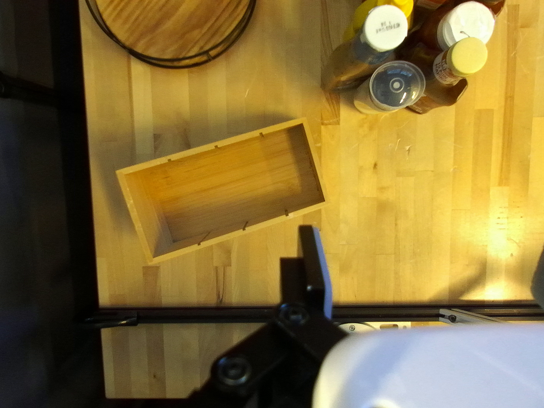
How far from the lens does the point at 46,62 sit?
2.505ft

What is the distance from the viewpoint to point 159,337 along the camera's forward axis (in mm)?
637

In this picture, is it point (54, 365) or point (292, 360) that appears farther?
point (54, 365)

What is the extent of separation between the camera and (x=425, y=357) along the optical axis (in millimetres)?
74

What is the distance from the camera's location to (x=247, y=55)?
0.59m

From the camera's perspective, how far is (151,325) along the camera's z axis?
2.083 ft

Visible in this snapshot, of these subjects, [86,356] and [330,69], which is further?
[86,356]

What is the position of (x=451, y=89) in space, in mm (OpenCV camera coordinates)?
(200, -128, 449)

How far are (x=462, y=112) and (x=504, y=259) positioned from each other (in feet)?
0.77

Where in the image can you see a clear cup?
(396, 85)

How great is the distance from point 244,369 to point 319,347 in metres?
0.02

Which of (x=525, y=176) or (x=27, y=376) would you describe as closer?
(x=525, y=176)

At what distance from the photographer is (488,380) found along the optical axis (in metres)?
0.07

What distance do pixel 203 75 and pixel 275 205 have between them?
22.1 cm

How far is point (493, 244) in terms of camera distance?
2.013 feet

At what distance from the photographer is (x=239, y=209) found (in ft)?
1.98

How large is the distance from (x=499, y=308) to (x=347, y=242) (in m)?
0.25

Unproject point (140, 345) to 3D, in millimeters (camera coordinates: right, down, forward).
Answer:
(-215, 231, 639)
